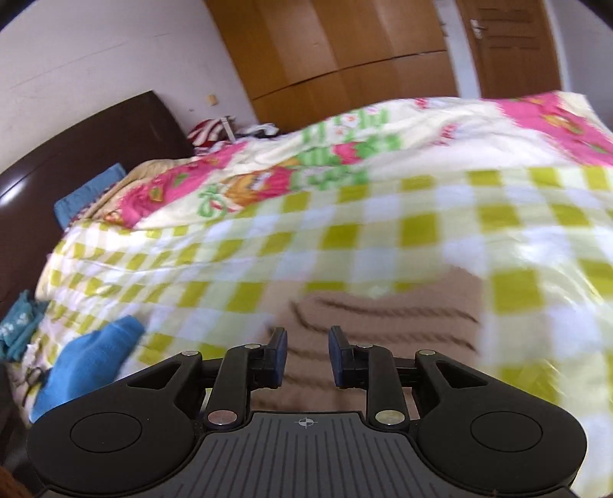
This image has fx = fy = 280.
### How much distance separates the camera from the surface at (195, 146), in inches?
Roughly 59.3in from the viewpoint.

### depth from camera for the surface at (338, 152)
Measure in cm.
That's 70.1cm.

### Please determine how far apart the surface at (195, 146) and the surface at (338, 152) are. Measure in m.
Roughly 1.174m in a straight line.

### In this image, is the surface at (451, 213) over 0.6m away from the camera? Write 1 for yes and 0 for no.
0

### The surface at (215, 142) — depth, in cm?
Somewhere near 153.2cm.

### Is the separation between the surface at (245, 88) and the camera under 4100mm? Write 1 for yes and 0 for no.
1

